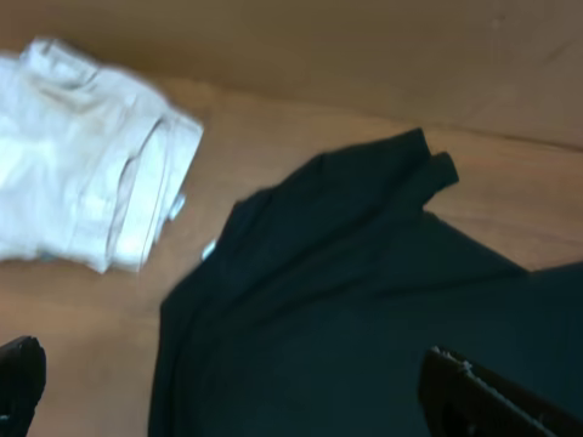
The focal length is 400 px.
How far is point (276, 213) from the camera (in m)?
0.56
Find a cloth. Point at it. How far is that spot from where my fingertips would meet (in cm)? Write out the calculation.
Where the fingertips would meet: pixel (230, 359), depth: about 9.5 cm
Cloth: pixel (75, 164), depth: about 48.7 cm
Ahead = object depth - fingertip depth = 48.7 - 9.5 = 39.2 cm
Right of the fingertips: about -19.5 cm
Down from the fingertips: about -10.3 cm
Straight-line distance = sqrt(ahead^2 + right^2 + down^2) = sqrt(39.2^2 + (-19.5)^2 + (-10.3)^2) = 45.0 cm
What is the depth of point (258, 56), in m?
0.55
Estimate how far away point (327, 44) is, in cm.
50.7
